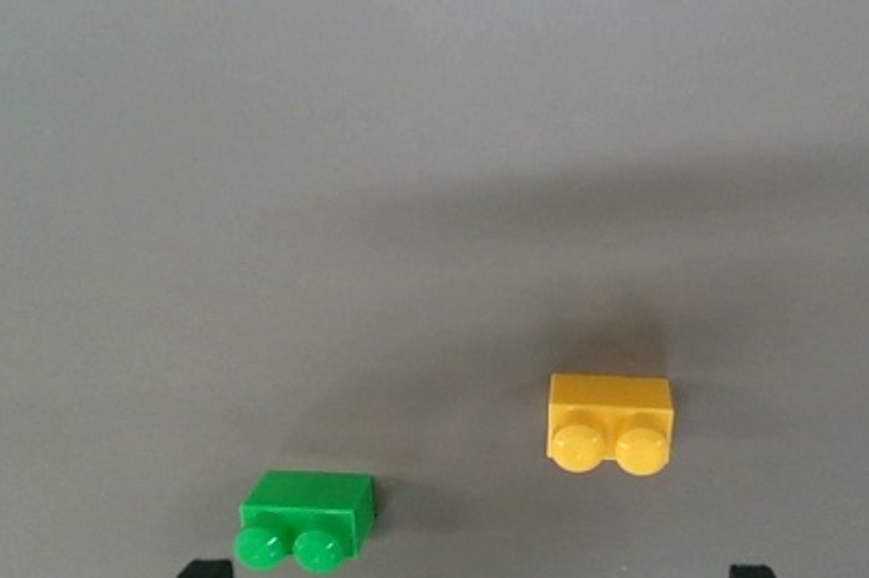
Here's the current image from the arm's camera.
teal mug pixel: No teal mug in view
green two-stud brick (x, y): (308, 518)
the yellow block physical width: 63 millimetres
